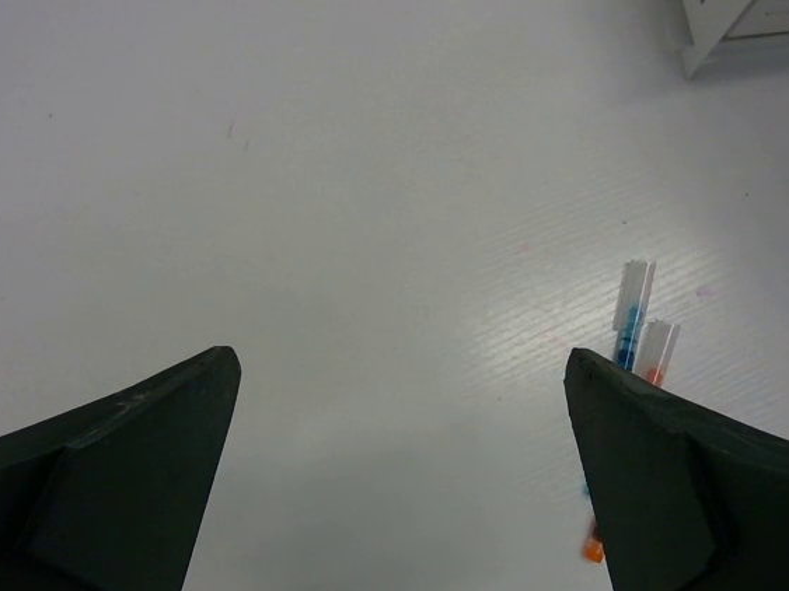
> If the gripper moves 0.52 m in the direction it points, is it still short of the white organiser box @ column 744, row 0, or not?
no
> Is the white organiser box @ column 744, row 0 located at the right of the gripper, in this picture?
yes
